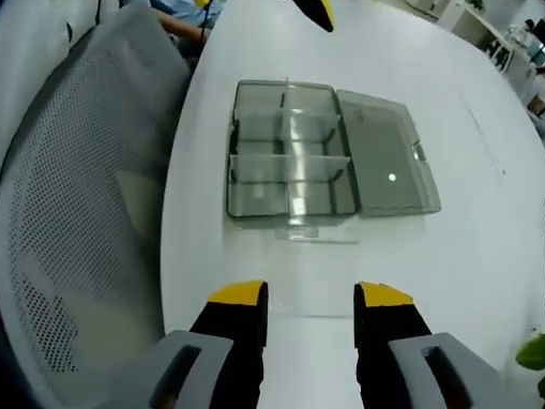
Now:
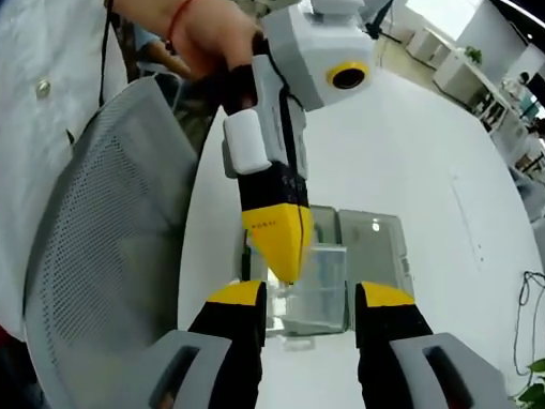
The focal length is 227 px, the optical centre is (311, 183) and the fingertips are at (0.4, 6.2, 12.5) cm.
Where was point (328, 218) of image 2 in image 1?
[325, 98]
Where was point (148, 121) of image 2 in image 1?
[139, 42]
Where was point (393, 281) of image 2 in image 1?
[406, 167]
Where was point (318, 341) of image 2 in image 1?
[322, 229]
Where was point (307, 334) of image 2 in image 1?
[310, 220]
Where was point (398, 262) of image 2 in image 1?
[411, 149]
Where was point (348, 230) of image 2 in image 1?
[350, 113]
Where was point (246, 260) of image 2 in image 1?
[235, 134]
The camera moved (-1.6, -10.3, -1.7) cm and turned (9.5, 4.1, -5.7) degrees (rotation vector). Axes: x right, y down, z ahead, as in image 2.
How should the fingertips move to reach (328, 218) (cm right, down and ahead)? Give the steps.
Match in image 1: (325, 98)
Lens distortion: small
Corrected for the turn = (325, 98) rotated by (-9.5, -4.1, 5.7) degrees = (315, 140)
Disparity in y = 140 − 218 = -78 px
Pixels from centre = 140 − 183 = -43 px
Depth = (focal length × move down − pixels from centre × move ahead) ÷ disparity = (227 × (-10.3) − (-43) × (-1.7)) ÷ (-78) = (-2338.1 − 73.1) ÷ (-78) = -2411.2 ÷ (-78) = 30.9 cm
Right of the camera = (x − centre x) × depth ÷ focal length = (328 − 311) × 30.9 ÷ 227 = 2.3 cm
Down from the camera = (y − centre y) × depth ÷ focal length = (218 − 183) × 30.9 ÷ 227 = 4.8 cm
From the fingertips = (right, down, depth) − fingertips = (2.3, 4.8, 30.9) − (0.4, 6.2, 12.5) = (1.9, -1.4, 18.4) cm
If I closed now, would that point be between the fingertips? no
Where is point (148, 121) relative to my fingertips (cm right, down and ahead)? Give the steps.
Match in image 1: (139, 42)
Lens distortion: too large to triangulate
Depth ≈ 21.0 cm
Right of the camera ≈ -19.2 cm
Down from the camera ≈ -7.3 cm
From the fingertips = (right, down, depth) − fingertips = (-19.2, -7.3, 21.0) − (0.4, 6.2, 12.5) = (-19.6, -13.5, 8.5) cm
If I closed now, would that point be between the fingertips? no
